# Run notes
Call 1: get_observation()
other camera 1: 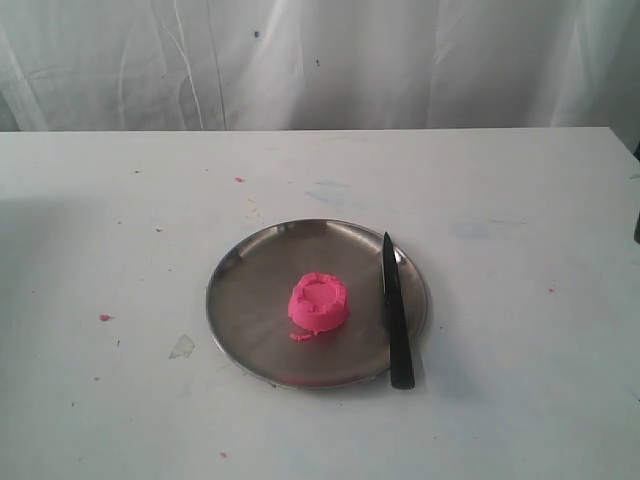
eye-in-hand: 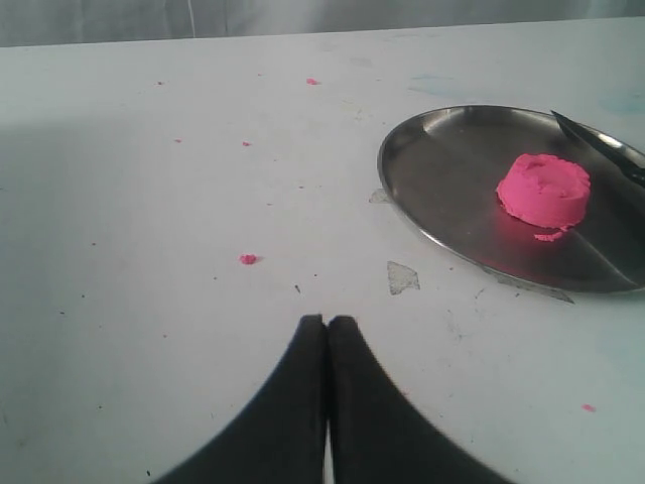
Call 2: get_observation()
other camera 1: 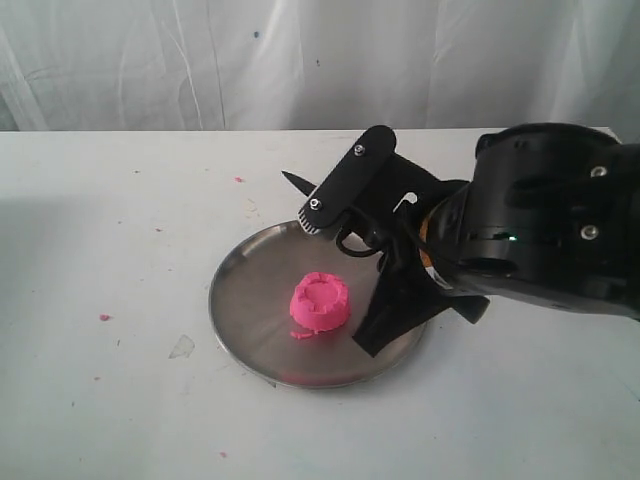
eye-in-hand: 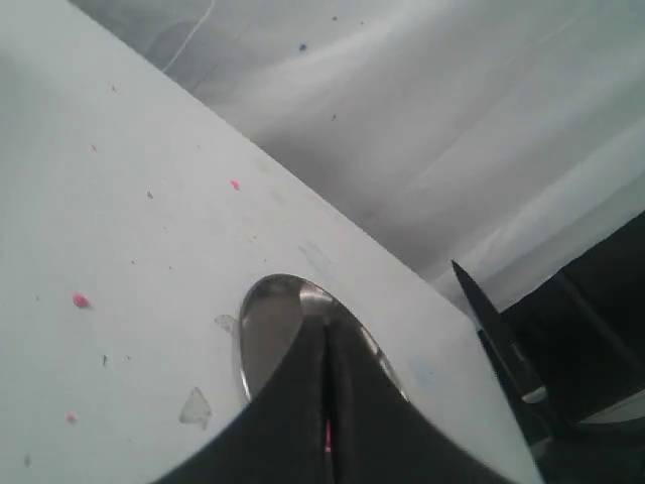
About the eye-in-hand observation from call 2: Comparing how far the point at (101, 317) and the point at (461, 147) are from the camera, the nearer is the point at (101, 317).
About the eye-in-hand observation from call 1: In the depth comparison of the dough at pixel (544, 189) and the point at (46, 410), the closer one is the point at (46, 410).
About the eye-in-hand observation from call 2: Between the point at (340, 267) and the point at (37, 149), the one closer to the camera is the point at (37, 149).
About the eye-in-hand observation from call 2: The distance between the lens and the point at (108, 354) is 31.1 cm.
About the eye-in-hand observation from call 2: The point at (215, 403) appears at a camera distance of 35.6 cm.
